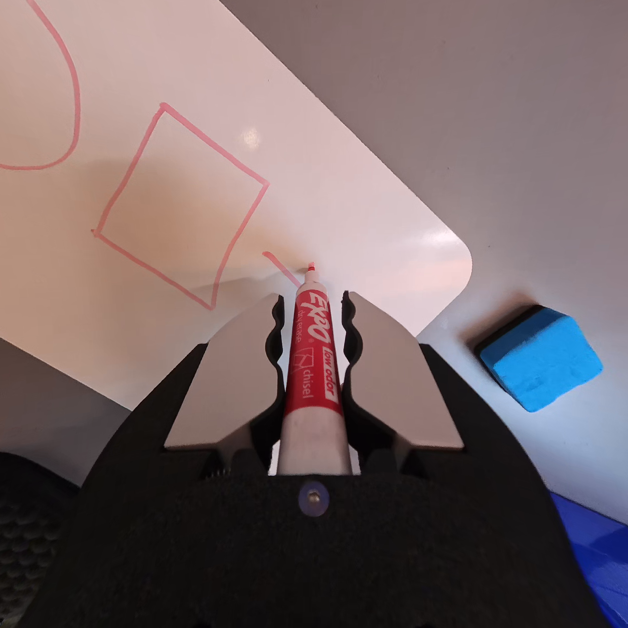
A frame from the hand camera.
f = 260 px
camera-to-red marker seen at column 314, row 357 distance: 9 centimeters
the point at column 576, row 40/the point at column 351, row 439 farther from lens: the point at column 576, row 40
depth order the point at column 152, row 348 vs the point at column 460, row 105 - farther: the point at column 152, row 348
